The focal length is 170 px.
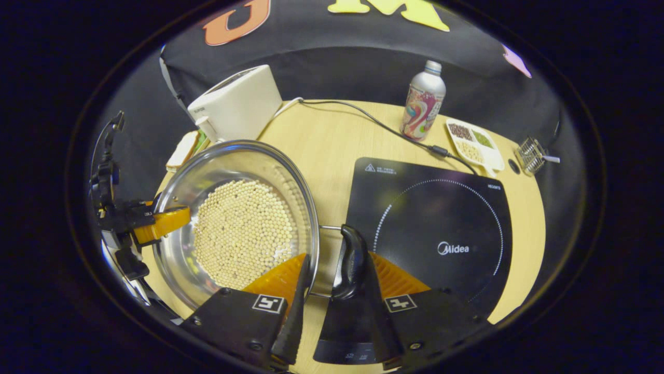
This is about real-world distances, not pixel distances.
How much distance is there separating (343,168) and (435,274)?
23.7 cm

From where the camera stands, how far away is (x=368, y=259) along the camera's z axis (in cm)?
13.2

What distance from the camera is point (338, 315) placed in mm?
125

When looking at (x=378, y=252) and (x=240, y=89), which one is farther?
(x=240, y=89)

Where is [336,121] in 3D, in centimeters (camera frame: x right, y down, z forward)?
(0.5, -18.9, 37.1)

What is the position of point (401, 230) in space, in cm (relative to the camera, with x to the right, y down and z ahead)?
(7.7, 5.1, 17.6)

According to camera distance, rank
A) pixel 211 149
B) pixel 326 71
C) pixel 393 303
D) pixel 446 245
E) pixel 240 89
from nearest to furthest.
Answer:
pixel 393 303 < pixel 446 245 < pixel 211 149 < pixel 240 89 < pixel 326 71

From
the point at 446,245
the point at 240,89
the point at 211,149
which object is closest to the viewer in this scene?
the point at 446,245

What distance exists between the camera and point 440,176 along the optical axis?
206 millimetres

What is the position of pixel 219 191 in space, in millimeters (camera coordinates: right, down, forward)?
(-185, 0, 226)

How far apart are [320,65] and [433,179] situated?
46.8 centimetres

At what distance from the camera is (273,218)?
20.9 centimetres

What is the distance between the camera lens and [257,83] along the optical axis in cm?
27.8

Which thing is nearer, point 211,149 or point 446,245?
point 446,245

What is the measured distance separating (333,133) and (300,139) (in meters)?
0.073

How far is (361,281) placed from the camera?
12.3cm

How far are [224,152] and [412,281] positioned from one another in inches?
10.52

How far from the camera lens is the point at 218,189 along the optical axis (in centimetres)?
22.6

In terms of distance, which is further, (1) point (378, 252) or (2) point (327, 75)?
(2) point (327, 75)

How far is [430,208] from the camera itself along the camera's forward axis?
185mm

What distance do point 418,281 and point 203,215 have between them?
29.8 centimetres

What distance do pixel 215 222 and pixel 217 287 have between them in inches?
4.56

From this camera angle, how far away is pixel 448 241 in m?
0.159
